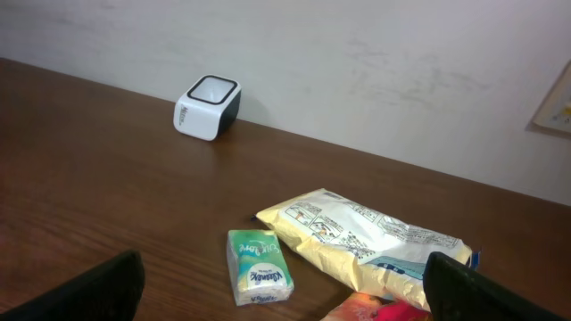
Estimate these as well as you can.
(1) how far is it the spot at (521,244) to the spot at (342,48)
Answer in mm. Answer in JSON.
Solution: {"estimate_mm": 430}
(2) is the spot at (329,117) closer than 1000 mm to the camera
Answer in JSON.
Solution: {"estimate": true}
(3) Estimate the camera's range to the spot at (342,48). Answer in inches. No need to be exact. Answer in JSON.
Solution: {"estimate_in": 21}
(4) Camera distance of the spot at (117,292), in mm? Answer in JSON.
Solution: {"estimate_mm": 80}
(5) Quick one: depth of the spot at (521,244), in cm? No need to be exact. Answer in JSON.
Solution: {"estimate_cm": 43}
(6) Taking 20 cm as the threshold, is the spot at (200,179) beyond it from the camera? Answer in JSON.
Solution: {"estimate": true}
